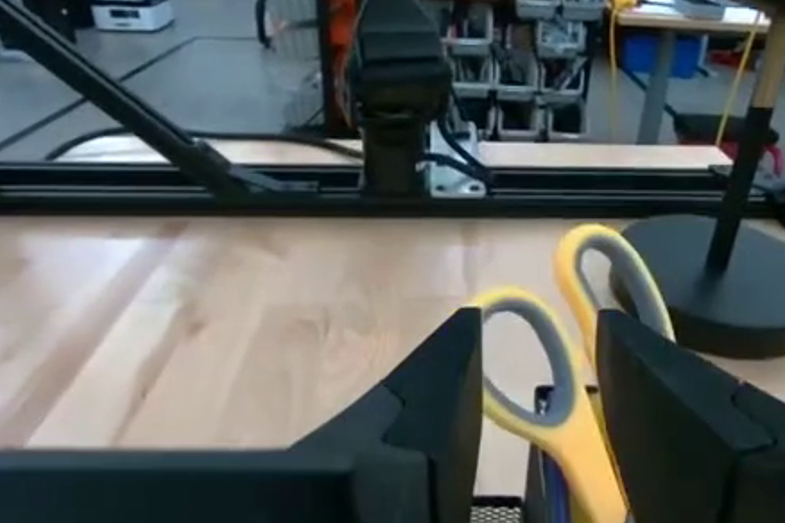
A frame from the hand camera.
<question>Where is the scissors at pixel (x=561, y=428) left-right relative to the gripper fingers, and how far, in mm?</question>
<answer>right 15 mm</answer>
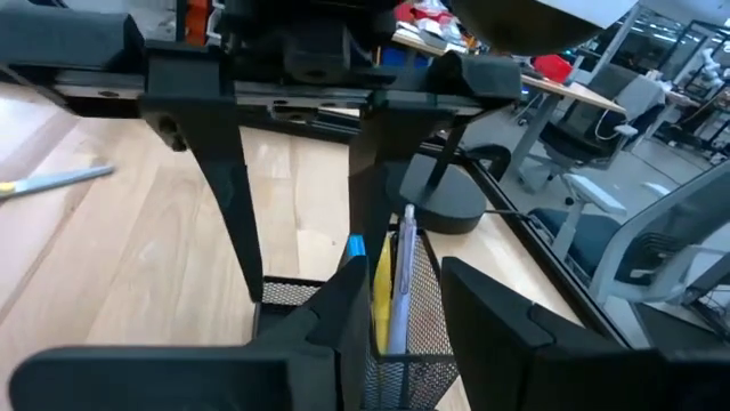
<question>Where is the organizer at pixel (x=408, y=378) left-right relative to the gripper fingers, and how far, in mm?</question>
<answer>right 10 mm</answer>
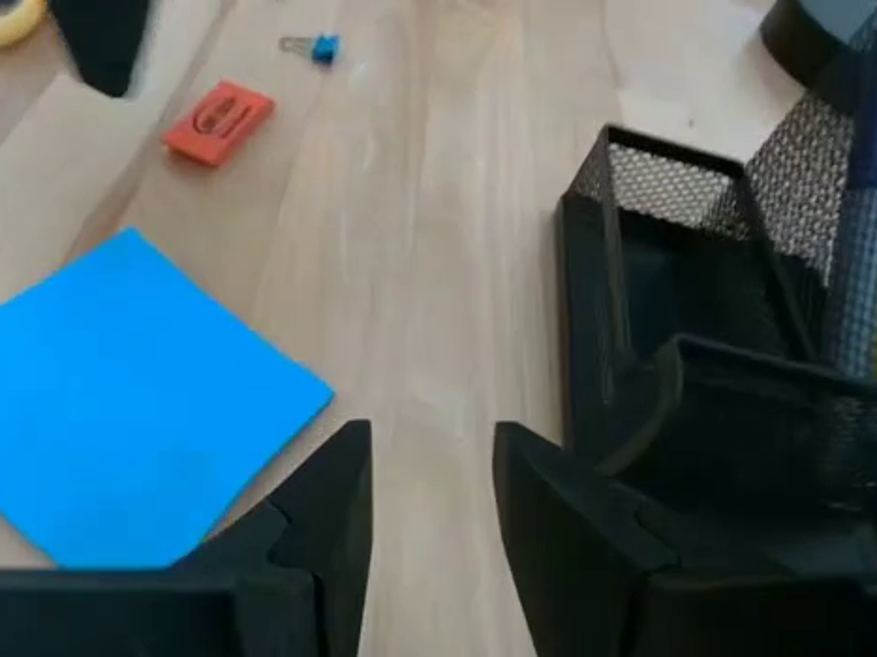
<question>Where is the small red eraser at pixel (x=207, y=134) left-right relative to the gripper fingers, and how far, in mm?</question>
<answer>left 68 mm</answer>
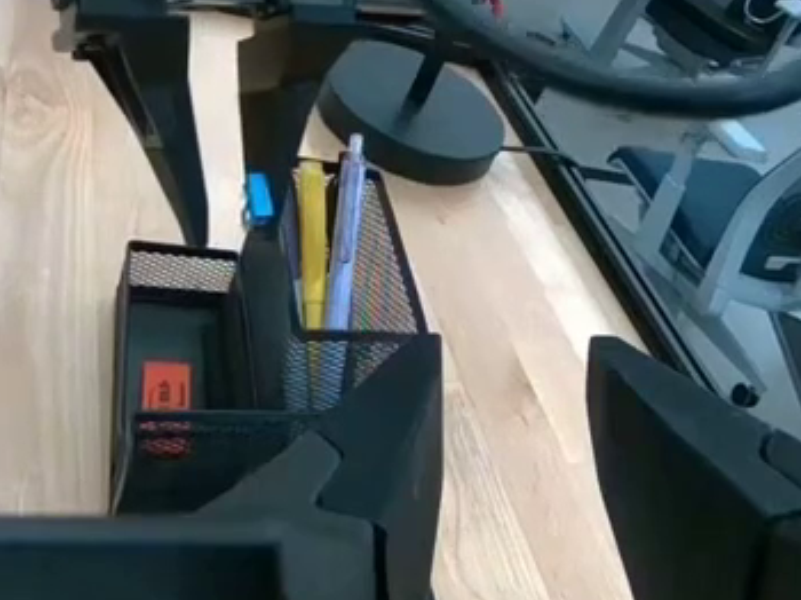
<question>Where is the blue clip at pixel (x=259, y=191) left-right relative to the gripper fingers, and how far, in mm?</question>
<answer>left 72 mm</answer>
